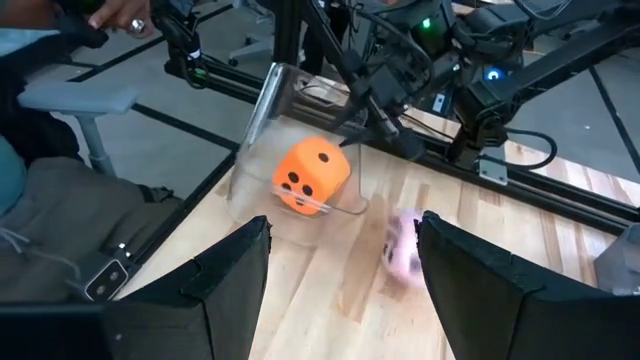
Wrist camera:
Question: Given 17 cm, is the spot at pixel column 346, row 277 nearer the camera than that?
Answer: No

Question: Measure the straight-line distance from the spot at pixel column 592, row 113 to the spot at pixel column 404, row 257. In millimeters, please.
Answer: I'd say 2971 mm.

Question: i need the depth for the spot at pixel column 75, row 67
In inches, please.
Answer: Estimated at 84.4 in.

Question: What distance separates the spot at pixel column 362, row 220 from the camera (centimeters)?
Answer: 50.3 cm or so.

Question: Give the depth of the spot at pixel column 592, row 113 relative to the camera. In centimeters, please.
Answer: 251.0 cm.

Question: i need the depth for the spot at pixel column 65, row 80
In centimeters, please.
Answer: About 203.2 cm from the camera.

